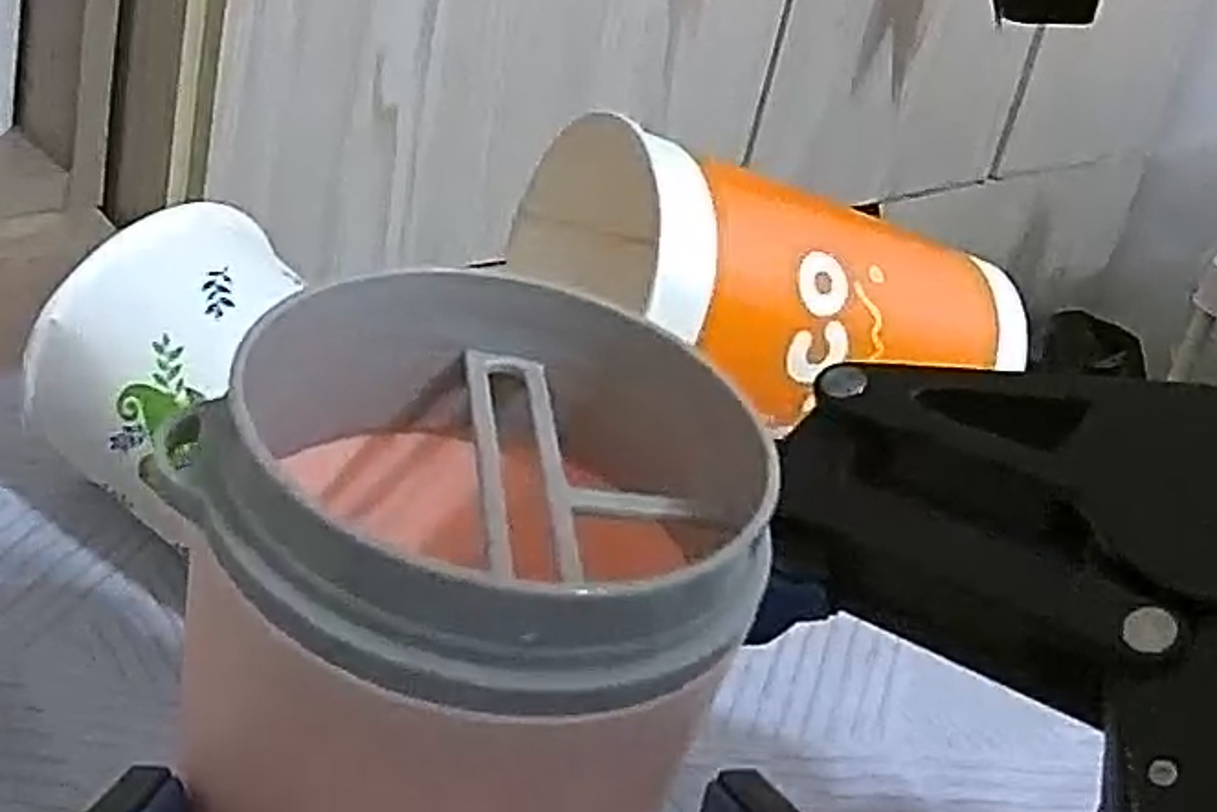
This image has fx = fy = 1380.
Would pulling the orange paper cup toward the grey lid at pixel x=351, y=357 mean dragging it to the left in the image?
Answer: yes
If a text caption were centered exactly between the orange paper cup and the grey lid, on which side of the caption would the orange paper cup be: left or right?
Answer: right
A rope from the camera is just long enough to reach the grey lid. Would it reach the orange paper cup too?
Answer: no
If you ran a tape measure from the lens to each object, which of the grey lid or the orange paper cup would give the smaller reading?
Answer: the grey lid
